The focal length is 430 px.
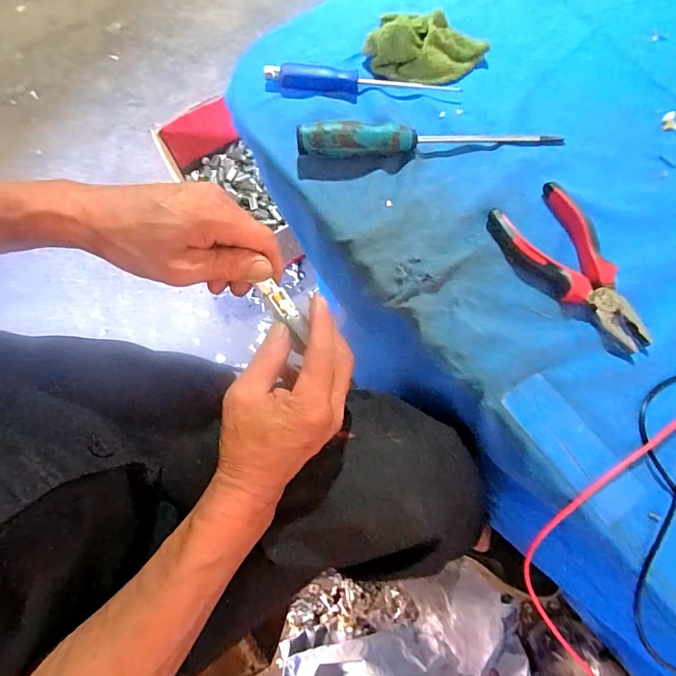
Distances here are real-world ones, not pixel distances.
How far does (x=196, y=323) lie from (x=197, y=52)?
0.838 metres

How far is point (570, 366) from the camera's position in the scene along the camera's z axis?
344mm

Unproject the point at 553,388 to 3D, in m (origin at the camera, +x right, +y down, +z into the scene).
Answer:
(0.170, 0.040, 0.340)

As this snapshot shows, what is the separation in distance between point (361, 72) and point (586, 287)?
299 millimetres

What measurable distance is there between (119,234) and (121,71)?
1.306 metres

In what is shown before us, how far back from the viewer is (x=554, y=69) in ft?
1.440

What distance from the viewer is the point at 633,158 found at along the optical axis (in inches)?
16.02

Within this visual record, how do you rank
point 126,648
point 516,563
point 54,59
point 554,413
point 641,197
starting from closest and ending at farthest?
point 126,648
point 554,413
point 641,197
point 516,563
point 54,59

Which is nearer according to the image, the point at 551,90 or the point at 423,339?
the point at 423,339

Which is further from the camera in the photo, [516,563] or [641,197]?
[516,563]

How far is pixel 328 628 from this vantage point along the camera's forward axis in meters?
0.816

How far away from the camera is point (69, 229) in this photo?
0.276m

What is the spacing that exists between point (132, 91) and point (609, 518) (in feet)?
4.845

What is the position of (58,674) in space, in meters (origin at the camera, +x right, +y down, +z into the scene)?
(-0.167, 0.202, 0.257)

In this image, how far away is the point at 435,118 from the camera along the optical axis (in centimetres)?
41.6

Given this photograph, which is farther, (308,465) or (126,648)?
(308,465)

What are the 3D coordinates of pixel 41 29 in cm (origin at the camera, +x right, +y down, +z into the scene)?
(-89.9, -93.6, 130.4)

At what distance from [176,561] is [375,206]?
0.318m

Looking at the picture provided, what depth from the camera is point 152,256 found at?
0.284 meters

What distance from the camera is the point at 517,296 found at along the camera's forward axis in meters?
0.364

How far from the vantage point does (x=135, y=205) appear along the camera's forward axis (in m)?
0.279

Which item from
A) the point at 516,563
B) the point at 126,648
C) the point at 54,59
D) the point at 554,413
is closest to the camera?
the point at 126,648

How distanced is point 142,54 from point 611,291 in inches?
57.84
